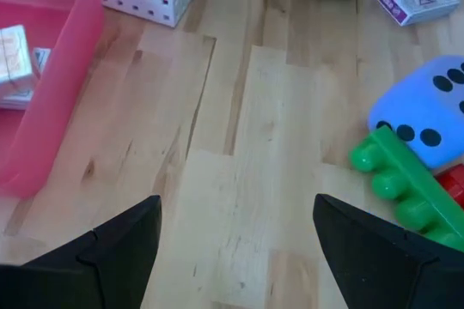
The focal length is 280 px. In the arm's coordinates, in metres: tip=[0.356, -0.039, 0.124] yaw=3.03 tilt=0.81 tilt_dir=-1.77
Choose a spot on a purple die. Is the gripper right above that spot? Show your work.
Purple die: pixel (432, 106)
Going straight down, the gripper lands at: (212, 252)
Offset right in the image ≈ 0.176 m
Offset up in the image ≈ 0.107 m
Image right, in the arm's axes = (cos(yaw), sin(yaw)) = (cos(3.03), sin(3.03)) = (-0.994, 0.111)
Image up, in the arm's axes = (-sin(yaw), cos(yaw)) = (-0.111, -0.994)
Move = offset right * image right + offset up * image up = 0.176 * (-0.994, 0.111) + 0.107 * (-0.111, -0.994) = (-0.187, -0.087) m
Goal = tip + move = (0.356, -0.039) + (-0.187, -0.087) = (0.169, -0.126) m
Distance to move = sqrt((-0.187)^2 + (-0.087)^2) = 0.206 m
Lined up (within 0.02 m)? 0.206 >= 0.02, so no
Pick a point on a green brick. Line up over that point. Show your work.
Green brick: pixel (430, 215)
Going straight down, the gripper lands at: (212, 252)
Offset right in the image ≈ 0.186 m
Offset up in the image ≈ 0.029 m
Image right, in the arm's axes = (cos(yaw), sin(yaw)) = (cos(3.03), sin(3.03)) = (-0.994, 0.111)
Image up, in the arm's axes = (-sin(yaw), cos(yaw)) = (-0.111, -0.994)
Move = offset right * image right + offset up * image up = 0.186 * (-0.994, 0.111) + 0.029 * (-0.111, -0.994) = (-0.188, -0.008) m
Goal = tip + move = (0.356, -0.039) + (-0.188, -0.008) = (0.168, -0.047) m
Distance to move = sqrt((-0.188)^2 + (-0.008)^2) = 0.188 m
Lined up to begin with (within 0.02 m)? 0.188 >= 0.02, so no
